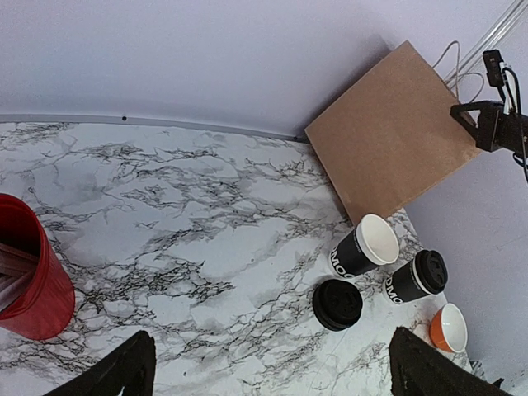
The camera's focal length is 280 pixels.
Q1. For the black lid @ (338, 303) to end up at the black cup @ (422, 276), does it shift right or left?
A1. right

Q2. To bring the glossy red cup @ (41, 313) to the black lid @ (338, 303), is the motion to the right or to the left in the image?
A2. right

Q3. Imagine the robot picked up the glossy red cup @ (41, 313) and placed it at the black cup @ (422, 276). Would it have moved the object closer to the camera or farther from the camera?
A3. farther

Q4. So to get the black lid @ (338, 303) to the glossy red cup @ (41, 313), are we moving it closer to the camera or farther from the camera?
A4. closer

